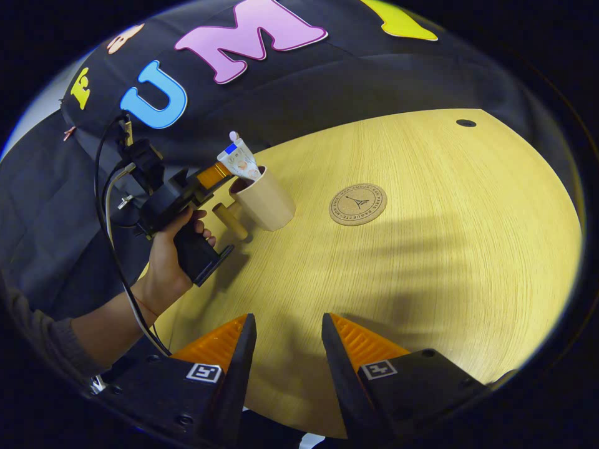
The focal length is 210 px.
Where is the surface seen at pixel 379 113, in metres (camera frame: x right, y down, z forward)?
(0.232, -0.358, 0.456)

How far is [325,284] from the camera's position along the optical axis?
205 mm

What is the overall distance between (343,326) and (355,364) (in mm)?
44

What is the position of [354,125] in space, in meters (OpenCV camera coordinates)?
(0.161, -0.319, 0.491)

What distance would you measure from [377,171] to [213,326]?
1.216 feet

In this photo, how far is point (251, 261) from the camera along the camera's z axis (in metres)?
0.30

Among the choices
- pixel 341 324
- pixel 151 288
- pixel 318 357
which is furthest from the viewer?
pixel 151 288

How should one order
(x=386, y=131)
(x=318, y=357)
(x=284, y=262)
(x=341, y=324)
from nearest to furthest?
(x=341, y=324)
(x=318, y=357)
(x=284, y=262)
(x=386, y=131)

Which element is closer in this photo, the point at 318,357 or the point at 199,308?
the point at 318,357

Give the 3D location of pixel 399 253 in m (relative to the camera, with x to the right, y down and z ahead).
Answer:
(0.102, 0.033, 0.186)

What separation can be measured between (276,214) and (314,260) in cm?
11.6

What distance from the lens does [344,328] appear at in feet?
0.38

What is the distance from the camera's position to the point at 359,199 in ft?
0.91

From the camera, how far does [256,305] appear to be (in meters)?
0.23

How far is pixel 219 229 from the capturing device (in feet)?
1.45

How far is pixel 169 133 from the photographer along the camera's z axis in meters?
0.61

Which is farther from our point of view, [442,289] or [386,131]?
[386,131]

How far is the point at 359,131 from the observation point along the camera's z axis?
0.45 m

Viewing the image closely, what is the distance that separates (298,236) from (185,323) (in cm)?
25.6

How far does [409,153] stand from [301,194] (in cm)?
21.8

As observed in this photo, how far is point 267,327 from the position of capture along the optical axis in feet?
0.64

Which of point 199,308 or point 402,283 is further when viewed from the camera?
point 199,308

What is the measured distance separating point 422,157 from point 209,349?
0.38 m
